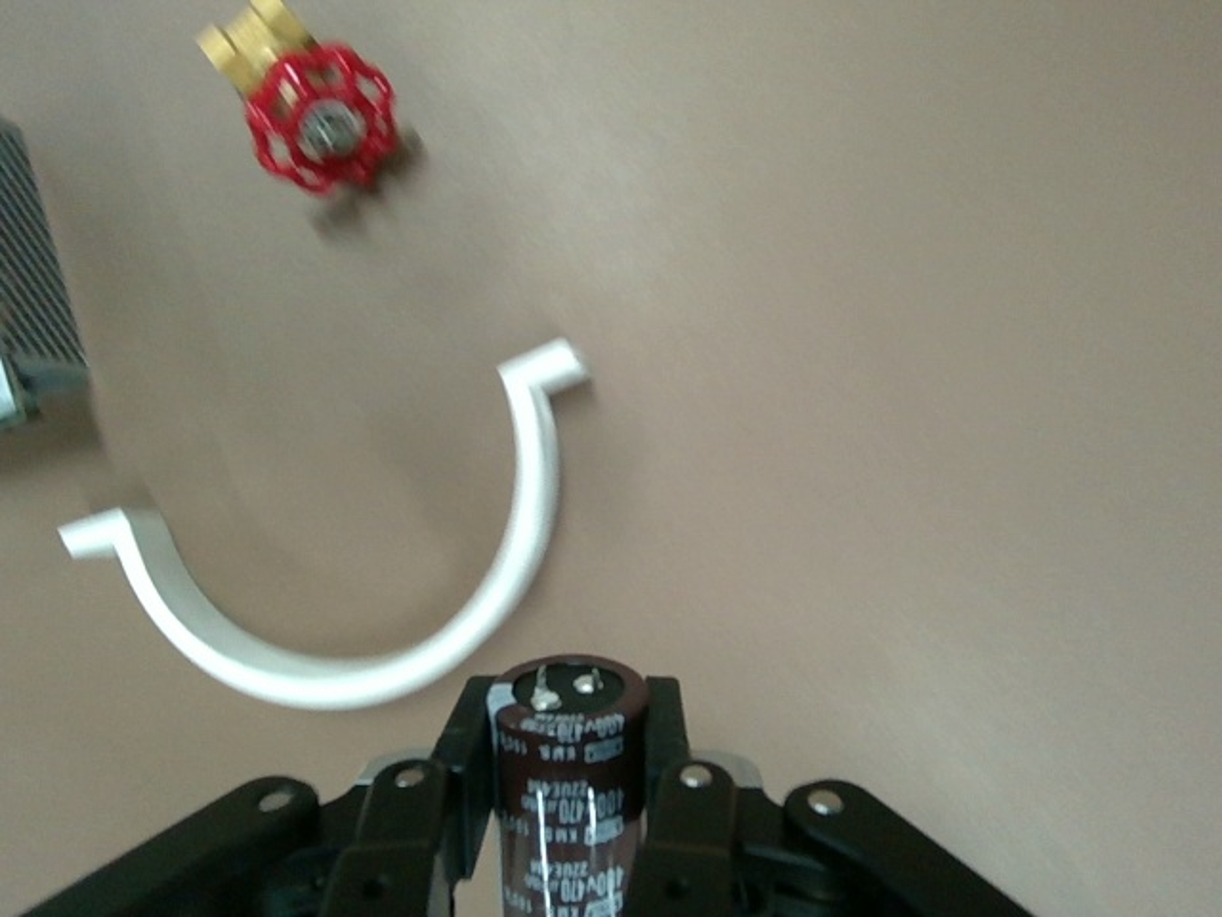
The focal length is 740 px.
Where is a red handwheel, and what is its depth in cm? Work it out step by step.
Position in the image: (319, 115)
Endpoints: (253, 133), (390, 105)
Apparent size = sqrt((390 - 253)^2 + (133 - 105)^2) = 140 px
Actual size ≈ 4.6 cm
Depth = focal length * actual size / apparent size = 740 * 4.6 / 140 = 24.3 cm
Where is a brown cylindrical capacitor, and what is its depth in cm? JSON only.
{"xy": [566, 715], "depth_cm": 12.9}
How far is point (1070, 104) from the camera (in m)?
0.255
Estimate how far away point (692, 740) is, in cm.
26.7
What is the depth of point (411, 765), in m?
0.120
